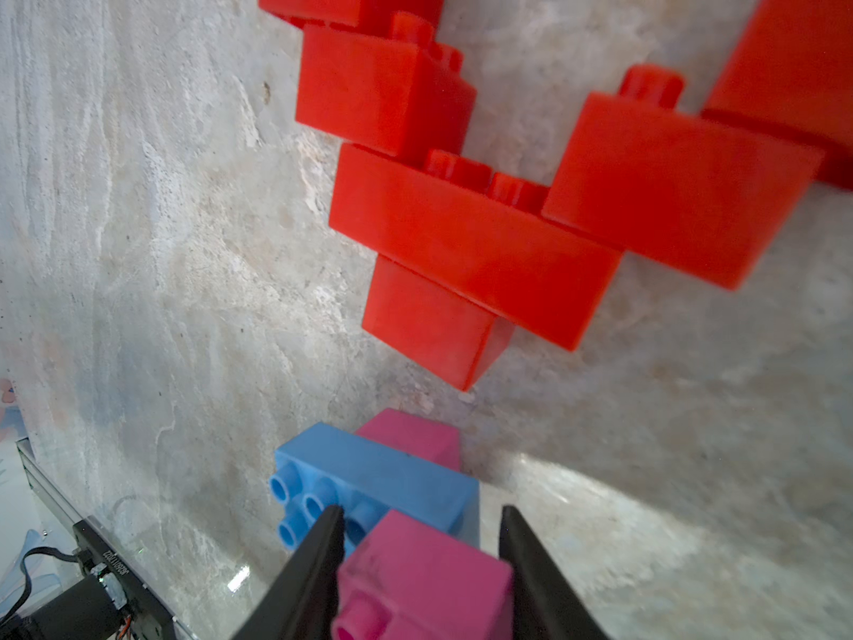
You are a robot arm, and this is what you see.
Relative to the blue brick @ <334, 468>, the gripper is on the right.
When the pink brick @ <423, 588> and the red lego @ <387, 94> are compared, the object closer to the robot's fingertips is the pink brick.
Toward the red lego @ <387, 94>, the blue brick @ <334, 468> must move in the image in this vertical direction: up.
